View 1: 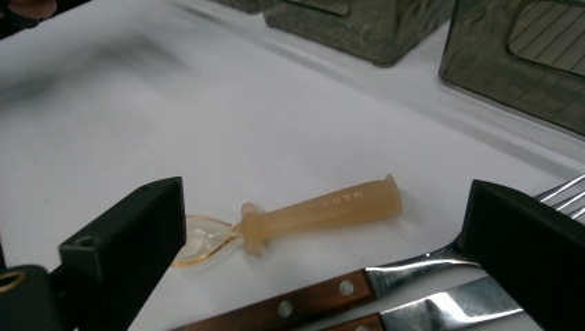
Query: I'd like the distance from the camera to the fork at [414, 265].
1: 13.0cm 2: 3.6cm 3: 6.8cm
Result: 1: 13.0cm
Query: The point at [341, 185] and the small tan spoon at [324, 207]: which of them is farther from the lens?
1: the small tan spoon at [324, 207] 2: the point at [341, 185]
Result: 2: the point at [341, 185]
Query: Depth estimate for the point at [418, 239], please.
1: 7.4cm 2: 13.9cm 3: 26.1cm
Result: 2: 13.9cm
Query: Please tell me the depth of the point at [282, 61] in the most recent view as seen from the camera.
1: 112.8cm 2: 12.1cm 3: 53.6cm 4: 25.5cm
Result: 4: 25.5cm
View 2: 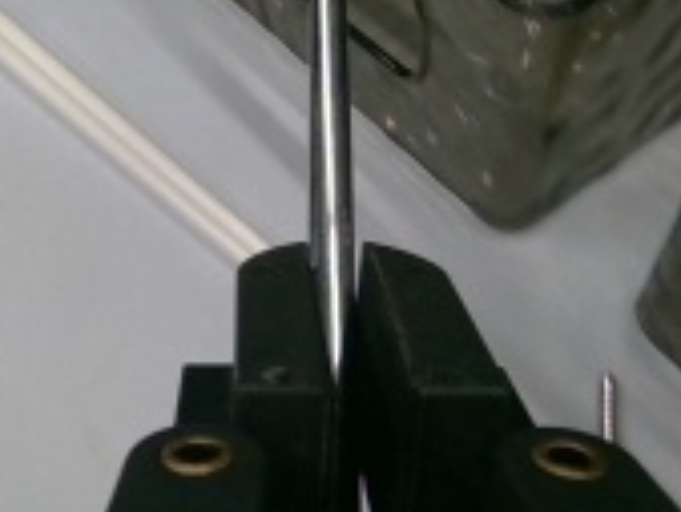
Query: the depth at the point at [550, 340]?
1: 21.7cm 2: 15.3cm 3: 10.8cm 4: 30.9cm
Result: 1: 21.7cm
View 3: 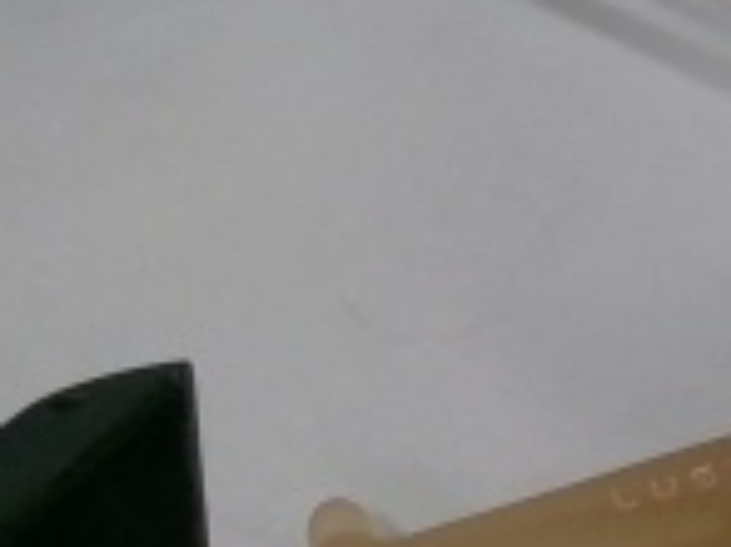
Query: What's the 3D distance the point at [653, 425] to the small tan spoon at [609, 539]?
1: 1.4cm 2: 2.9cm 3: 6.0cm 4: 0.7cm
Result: 2: 2.9cm
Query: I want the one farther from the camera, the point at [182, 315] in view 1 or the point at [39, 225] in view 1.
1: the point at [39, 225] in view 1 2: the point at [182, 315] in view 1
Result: 1: the point at [39, 225] in view 1
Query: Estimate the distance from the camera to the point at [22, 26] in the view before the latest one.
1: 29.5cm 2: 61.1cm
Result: 1: 29.5cm
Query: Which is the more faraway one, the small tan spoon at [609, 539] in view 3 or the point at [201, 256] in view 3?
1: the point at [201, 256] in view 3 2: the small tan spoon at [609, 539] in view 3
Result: 1: the point at [201, 256] in view 3
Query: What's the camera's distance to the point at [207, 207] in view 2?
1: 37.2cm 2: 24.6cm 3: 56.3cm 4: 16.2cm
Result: 2: 24.6cm
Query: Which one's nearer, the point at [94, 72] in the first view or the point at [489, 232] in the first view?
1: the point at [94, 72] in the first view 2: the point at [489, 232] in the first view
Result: 2: the point at [489, 232] in the first view
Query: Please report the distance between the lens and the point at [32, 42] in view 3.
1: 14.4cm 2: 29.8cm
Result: 2: 29.8cm
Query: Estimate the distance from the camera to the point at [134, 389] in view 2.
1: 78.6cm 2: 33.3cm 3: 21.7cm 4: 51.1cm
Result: 3: 21.7cm
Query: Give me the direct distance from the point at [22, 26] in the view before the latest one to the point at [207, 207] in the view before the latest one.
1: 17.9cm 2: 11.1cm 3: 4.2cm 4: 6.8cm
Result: 2: 11.1cm
